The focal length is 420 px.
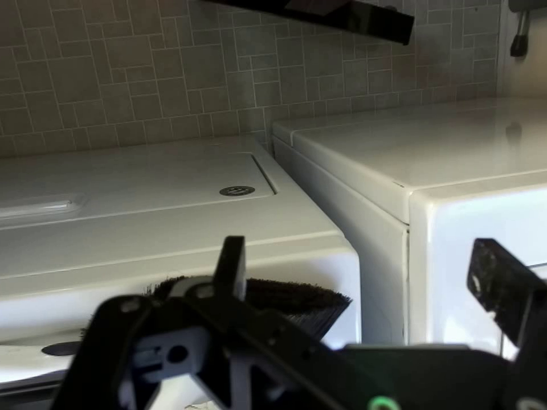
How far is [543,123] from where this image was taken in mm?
702

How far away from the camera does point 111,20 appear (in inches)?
44.69

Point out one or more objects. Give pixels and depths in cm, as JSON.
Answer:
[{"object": "glossy white enamelled machine", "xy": [137, 251], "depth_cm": 40.3}, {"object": "boxy white appliance", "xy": [479, 148], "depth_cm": 55.2}]

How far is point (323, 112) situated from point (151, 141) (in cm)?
51.9

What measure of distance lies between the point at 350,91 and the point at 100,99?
0.73m

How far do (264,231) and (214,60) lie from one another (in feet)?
2.97

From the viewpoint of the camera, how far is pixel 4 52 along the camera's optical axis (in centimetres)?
111.7

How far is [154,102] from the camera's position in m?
1.20

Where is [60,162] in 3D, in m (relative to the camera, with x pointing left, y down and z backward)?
(0.510, -0.102, -1.007)

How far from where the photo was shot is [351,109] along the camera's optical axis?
1.28 m

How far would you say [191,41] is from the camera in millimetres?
1176

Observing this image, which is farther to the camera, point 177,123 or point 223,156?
point 177,123

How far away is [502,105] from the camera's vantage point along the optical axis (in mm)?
1038

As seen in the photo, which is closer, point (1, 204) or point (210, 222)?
point (210, 222)

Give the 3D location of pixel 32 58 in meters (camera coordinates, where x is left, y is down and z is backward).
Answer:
(0.647, -0.395, -1.130)

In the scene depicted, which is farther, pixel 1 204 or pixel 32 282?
pixel 1 204

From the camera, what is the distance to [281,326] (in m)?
0.09

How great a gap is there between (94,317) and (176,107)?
1.18 metres
